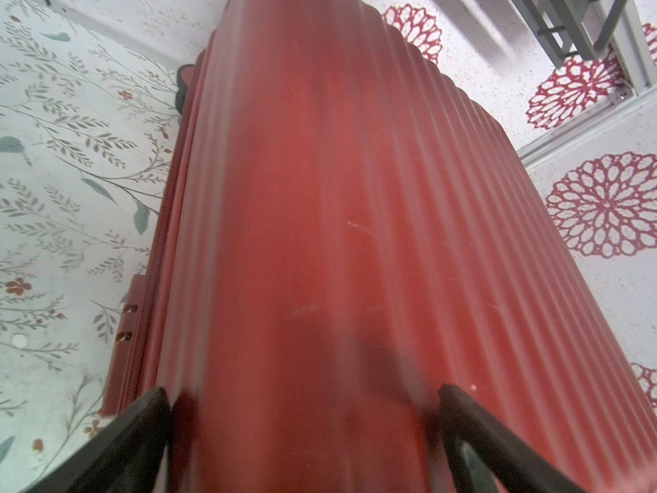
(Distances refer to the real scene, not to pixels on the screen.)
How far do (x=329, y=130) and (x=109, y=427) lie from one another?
0.133m

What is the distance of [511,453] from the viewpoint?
6.5cm

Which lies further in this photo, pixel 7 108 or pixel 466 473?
pixel 7 108

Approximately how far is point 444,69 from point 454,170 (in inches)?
16.81

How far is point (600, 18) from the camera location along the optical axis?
1.329 ft

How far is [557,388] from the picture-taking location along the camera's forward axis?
0.509 feet

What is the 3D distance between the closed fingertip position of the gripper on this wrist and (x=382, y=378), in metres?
0.026

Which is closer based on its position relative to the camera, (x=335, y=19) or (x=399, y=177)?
(x=399, y=177)

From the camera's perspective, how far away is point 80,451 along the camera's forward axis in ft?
0.221

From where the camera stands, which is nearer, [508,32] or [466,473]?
[466,473]

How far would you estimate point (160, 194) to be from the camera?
31.3 cm

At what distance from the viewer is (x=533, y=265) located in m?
0.202

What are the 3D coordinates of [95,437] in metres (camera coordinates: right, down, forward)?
(-0.064, 0.049, 0.072)

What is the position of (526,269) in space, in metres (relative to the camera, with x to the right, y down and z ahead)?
(0.131, 0.014, 0.193)

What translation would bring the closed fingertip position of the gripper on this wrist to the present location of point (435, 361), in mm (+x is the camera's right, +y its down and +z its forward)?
(48, -6, 18)

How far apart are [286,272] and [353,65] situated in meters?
0.140

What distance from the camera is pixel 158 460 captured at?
8.8 cm

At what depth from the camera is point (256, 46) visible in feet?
0.463

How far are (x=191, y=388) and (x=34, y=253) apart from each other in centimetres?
26.0

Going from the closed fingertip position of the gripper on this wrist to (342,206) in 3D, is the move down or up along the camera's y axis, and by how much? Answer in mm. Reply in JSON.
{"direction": "up", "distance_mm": 66}

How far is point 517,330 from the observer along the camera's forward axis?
15.4cm

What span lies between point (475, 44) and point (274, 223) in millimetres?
555

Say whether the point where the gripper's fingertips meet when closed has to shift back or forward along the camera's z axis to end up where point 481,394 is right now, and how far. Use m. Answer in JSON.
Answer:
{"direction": "forward", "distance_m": 0.024}

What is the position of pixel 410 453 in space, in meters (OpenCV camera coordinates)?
(0.026, 0.063, 0.092)

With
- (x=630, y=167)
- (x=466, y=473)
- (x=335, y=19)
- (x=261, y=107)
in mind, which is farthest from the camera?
(x=630, y=167)

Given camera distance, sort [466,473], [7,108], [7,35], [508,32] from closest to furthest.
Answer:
[466,473] → [7,108] → [7,35] → [508,32]

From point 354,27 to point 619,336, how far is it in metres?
0.723
